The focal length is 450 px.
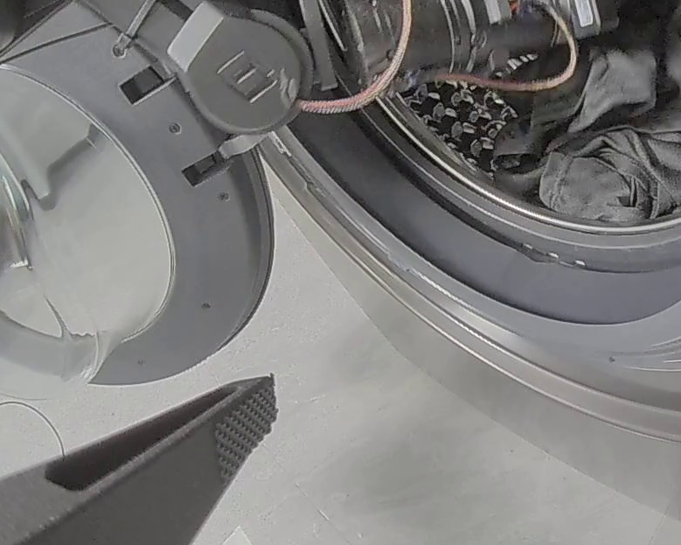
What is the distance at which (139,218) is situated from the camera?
0.387m

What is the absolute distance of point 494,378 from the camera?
1.213 ft

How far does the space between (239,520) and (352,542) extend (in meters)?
0.196

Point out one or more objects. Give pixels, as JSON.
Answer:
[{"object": "round door", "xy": [73, 235]}]

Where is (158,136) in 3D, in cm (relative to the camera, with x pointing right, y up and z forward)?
(-14.1, 9.5, 33.6)

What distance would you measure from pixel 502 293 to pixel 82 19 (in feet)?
1.126

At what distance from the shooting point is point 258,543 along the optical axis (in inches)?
24.77

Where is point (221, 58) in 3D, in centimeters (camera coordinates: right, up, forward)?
(-5.8, 9.4, 19.6)

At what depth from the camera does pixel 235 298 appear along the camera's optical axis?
0.444 metres

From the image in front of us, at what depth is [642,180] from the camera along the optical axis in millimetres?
218

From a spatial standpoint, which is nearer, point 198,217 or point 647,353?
point 647,353

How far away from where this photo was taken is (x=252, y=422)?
10.9 cm

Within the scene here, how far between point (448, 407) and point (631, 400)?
40.2 centimetres

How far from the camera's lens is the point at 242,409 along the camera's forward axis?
0.346ft

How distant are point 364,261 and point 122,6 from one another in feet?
0.891

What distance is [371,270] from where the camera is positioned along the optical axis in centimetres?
40.3

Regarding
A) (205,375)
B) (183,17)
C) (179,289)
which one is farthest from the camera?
(205,375)

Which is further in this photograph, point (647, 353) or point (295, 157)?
point (295, 157)
